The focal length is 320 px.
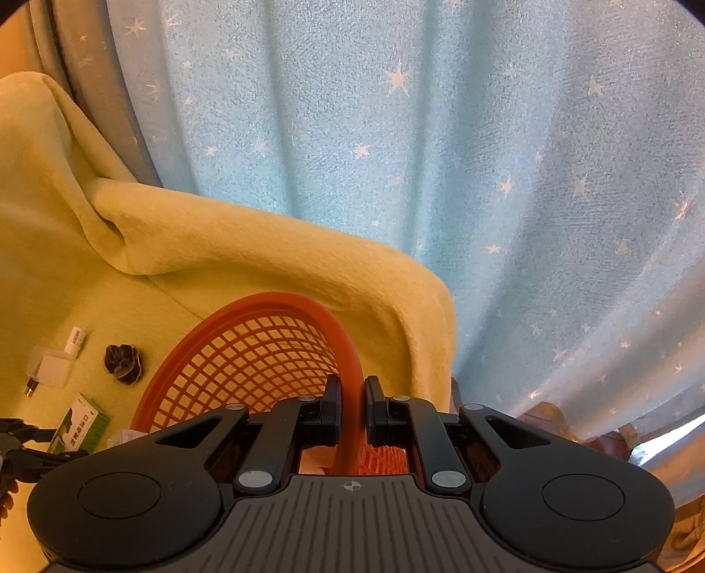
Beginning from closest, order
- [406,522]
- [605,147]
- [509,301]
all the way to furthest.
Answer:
[406,522] → [605,147] → [509,301]

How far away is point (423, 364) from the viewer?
31.1cm

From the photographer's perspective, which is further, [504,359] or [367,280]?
[504,359]

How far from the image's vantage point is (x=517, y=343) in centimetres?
45.0

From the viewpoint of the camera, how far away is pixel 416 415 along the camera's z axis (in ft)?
0.285

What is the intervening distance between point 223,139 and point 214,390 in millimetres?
332

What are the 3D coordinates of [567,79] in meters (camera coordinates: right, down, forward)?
(0.216, -0.228, 0.220)

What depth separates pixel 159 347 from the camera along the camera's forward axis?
0.399m

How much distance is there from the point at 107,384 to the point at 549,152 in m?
0.626

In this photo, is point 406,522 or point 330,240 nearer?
point 406,522

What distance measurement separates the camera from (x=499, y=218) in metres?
0.380

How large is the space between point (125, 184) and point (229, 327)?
353mm

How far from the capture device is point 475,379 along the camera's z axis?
59.2cm

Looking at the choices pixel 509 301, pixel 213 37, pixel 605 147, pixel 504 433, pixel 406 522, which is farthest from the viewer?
pixel 509 301

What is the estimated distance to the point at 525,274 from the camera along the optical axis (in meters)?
0.395

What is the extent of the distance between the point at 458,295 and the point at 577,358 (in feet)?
0.709

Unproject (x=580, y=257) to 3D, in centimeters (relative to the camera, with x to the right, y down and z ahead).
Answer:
(24.9, -5.3, 29.8)

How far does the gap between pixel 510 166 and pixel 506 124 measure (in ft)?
0.167

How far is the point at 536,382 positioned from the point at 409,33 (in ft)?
1.606

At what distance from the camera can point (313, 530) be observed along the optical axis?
0.142 feet

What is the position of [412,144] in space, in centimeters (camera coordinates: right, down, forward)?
(7.1, -19.3, 35.7)

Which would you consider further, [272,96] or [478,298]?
[478,298]

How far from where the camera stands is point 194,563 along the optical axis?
3.3cm
